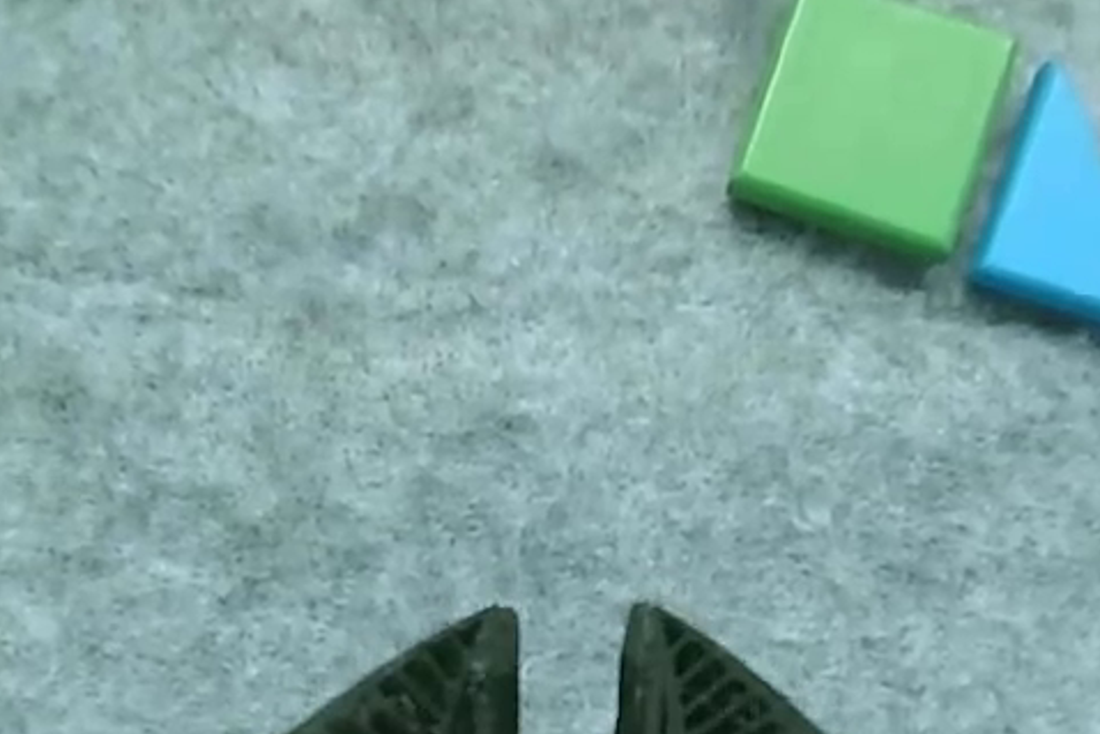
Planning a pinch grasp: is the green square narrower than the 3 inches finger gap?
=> Yes.
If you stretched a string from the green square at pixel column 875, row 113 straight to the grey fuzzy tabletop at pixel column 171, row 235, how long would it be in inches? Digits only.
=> 4.4
